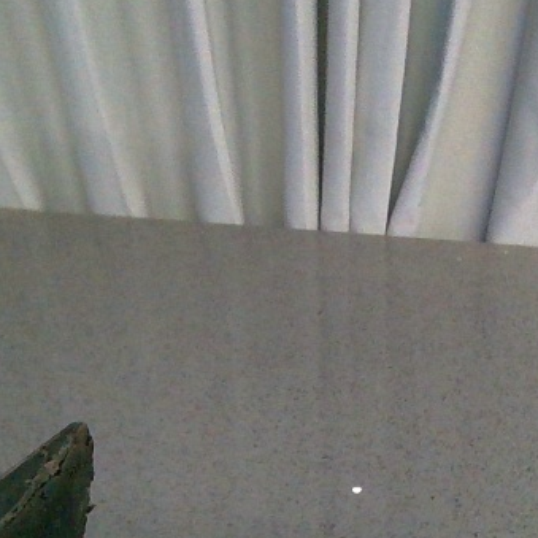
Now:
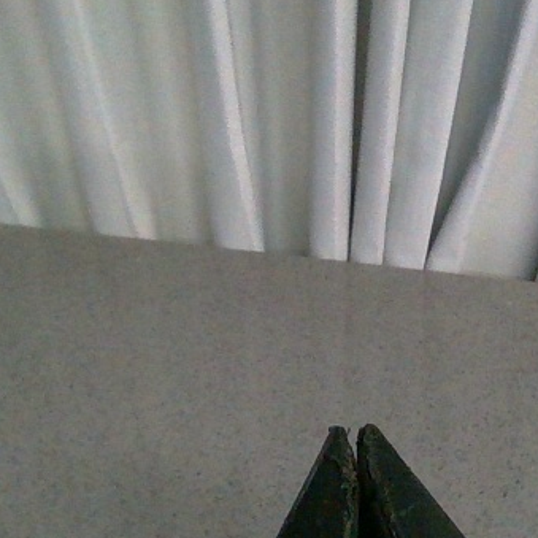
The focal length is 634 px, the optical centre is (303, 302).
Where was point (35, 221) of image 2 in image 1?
[38, 204]
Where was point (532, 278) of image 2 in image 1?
[481, 239]
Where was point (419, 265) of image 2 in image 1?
[381, 231]
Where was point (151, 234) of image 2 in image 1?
[143, 212]
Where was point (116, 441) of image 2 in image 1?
[112, 373]
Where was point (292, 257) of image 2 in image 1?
[269, 228]
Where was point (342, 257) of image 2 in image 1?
[312, 227]
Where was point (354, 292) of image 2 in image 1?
[323, 255]
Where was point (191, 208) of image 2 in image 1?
[178, 188]
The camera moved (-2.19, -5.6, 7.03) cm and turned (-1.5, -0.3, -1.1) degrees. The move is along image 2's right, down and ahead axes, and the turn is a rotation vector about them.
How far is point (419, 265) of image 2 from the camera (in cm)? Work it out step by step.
Same point in image 1: (381, 231)
Lens distortion: small
Corrected for the turn = (381, 231) rotated by (1.5, 0.3, 1.1) degrees = (386, 216)
Disparity in y = 216 - 265 = -49 px
Pixels from centre = 216 - 302 = -86 px
Depth = (focal length * move down - pixels from centre * move ahead) / disparity = (634 * (-5.6) - (-86) * 7.03) / (-49) = (-3550.4 - (-604.58)) / (-49) = -2945.82 / (-49) = 60.1 cm
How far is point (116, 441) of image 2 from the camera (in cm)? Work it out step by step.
Same point in image 1: (112, 373)
Lens distortion: small
Corrected for the turn = (112, 373) rotated by (1.5, 0.3, 1.1) degrees = (115, 353)
Disparity in y = 353 - 441 = -88 px
Pixels from centre = 353 - 302 = 51 px
Depth = (focal length * move down - pixels from centre * move ahead) / disparity = (634 * (-5.6) - 51 * 7.03) / (-88) = (-3550.4 - 358.53) / (-88) = -3908.93 / (-88) = 44.4 cm
